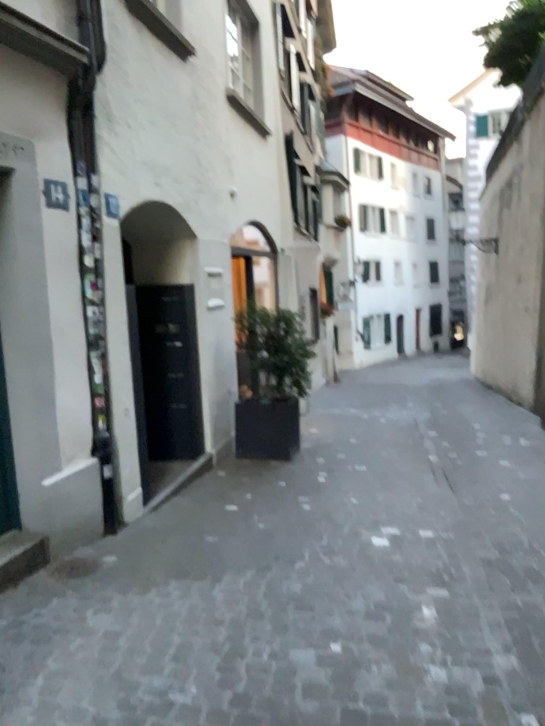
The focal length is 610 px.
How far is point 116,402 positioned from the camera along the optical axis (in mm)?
4219

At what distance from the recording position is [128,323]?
441 cm

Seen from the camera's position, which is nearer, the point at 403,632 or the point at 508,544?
the point at 403,632

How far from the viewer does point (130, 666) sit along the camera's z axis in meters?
2.46

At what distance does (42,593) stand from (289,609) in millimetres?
1275

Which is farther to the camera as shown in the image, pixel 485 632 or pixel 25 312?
pixel 25 312

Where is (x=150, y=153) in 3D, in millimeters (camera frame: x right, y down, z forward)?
(-954, -1595, 4812)

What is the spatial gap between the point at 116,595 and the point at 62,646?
1.63 ft

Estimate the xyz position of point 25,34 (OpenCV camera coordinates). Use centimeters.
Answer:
(-126, -164, 311)

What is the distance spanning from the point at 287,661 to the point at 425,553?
151 centimetres

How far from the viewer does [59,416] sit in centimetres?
361

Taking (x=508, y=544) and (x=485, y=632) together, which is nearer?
(x=485, y=632)

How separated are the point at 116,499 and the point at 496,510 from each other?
276 centimetres

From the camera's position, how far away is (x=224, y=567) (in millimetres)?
3475

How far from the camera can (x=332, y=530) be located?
4141mm

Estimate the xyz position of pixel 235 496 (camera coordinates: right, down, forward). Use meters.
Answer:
(-0.29, 1.15, 4.97)

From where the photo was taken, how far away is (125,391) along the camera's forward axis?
431 centimetres

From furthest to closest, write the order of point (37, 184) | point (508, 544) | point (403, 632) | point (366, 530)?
1. point (366, 530)
2. point (508, 544)
3. point (37, 184)
4. point (403, 632)

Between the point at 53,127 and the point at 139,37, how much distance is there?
174cm

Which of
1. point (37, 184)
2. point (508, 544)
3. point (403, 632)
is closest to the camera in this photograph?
point (403, 632)

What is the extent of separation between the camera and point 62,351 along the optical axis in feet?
11.9

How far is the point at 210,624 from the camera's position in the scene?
281 centimetres

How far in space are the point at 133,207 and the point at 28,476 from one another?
2078 mm
